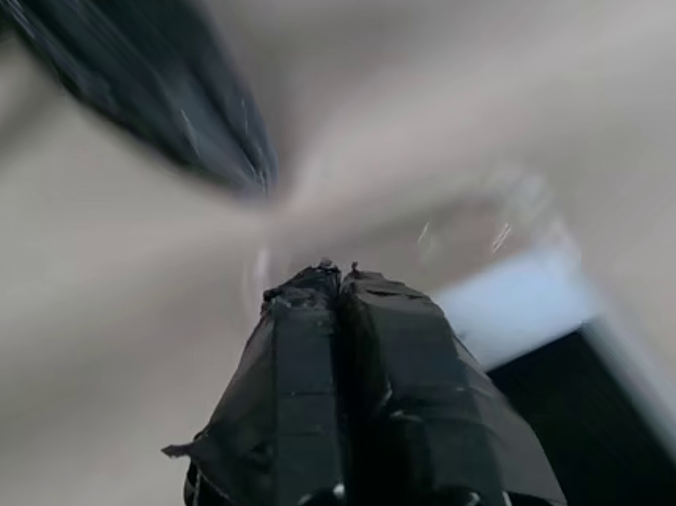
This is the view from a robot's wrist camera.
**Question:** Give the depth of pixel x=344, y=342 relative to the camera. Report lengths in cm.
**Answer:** Approximately 7.9 centimetres.

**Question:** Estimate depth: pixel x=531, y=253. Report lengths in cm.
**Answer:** The camera is 11.8 centimetres from pixel x=531, y=253.

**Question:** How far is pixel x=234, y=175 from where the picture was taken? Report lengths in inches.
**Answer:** Pixel x=234, y=175 sits about 5.0 inches away.

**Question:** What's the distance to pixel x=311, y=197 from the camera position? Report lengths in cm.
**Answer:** Close to 12.7 centimetres.

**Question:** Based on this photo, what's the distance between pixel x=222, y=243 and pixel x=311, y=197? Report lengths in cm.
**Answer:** Roughly 2.0 centimetres.

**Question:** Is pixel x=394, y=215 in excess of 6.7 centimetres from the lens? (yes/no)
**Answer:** yes

